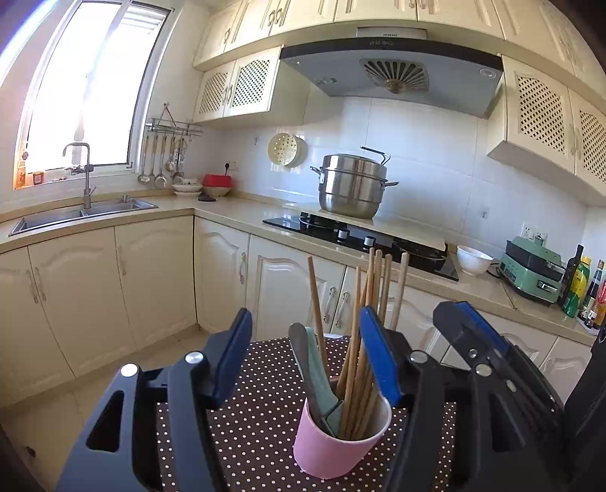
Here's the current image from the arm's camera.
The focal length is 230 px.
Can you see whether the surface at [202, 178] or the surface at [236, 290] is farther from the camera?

the surface at [202, 178]

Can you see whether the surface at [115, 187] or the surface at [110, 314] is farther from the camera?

the surface at [115, 187]

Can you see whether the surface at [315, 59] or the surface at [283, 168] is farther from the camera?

the surface at [283, 168]

